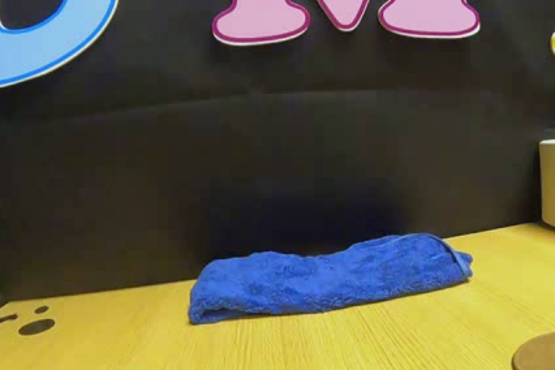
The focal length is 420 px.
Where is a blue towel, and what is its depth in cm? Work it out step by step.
Location: (267, 283)
Opposite edges: (190, 295), (472, 258)
Apparent size = √((472 − 190)² + (295 − 258)²) = 284 px
Real size ≈ 32.9 cm
Distance = focal length × real size ÷ apparent size = 420 × 32.9 ÷ 284 = 48.7 cm
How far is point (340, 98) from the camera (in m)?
0.509
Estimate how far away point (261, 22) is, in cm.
44.2
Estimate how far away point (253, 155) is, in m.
0.519
